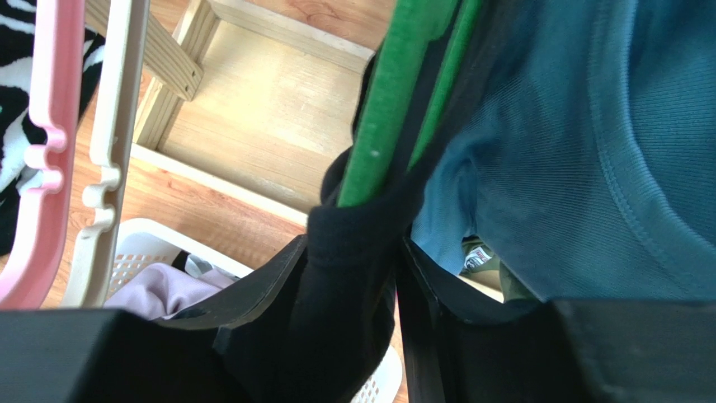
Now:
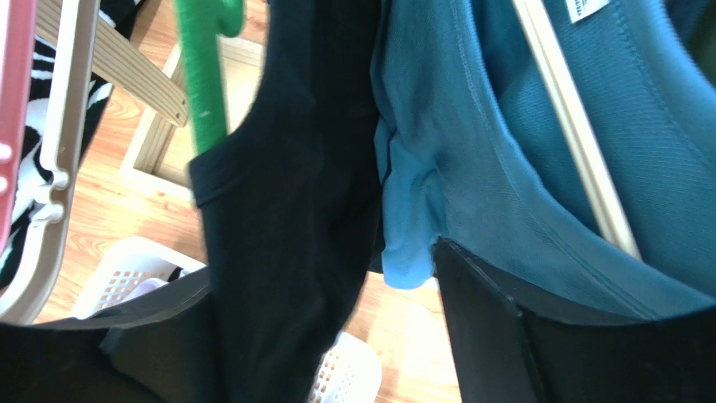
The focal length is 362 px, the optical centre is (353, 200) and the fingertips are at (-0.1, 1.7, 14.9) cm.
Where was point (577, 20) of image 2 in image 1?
out of view
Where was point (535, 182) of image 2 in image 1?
[659, 200]
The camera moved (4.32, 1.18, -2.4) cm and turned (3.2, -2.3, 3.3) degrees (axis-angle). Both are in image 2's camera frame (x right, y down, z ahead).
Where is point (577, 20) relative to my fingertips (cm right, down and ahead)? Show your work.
In image 1: out of view, so can't triangulate
Depth by eye ≈ 13.6 cm
Right of the camera ≈ 8.5 cm
Down from the camera ≈ -6.9 cm
Offset = (right, down, depth) - fingertips = (8.5, -6.9, 13.6) - (-0.1, 1.7, 14.9) = (8.6, -8.6, -1.3) cm
Between the fingers? no
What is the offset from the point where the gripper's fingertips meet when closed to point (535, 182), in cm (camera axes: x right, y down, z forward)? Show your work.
In image 1: (659, 200)
Lens distortion: small
Without the rotation = (659, 200) rotated by (-3.2, 2.3, -3.3) degrees = (685, 202)
Parallax in x = 685 - 535 = 150 px
Pixels from centre = 685 - 353 = 332 px
Depth = (focal length · move right - pixels from centre · move ahead) / parallax = (362 · 4.32 - 332 · (-2.4)) / 150 = (1563.84 - (-796.8)) / 150 = 2360.64 / 150 = 15.7 cm
Right of the camera = (x - centre x) · depth / focal length = (535 - 353) · 15.7 / 362 = 7.9 cm
Down from the camera = (y - centre y) · depth / focal length = (182 - 200) · 15.7 / 362 = -0.8 cm
Offset = (right, down, depth) - fingertips = (7.9, -0.8, 15.7) - (-0.1, 1.7, 14.9) = (8.0, -2.5, 0.8) cm
Between the fingers? no
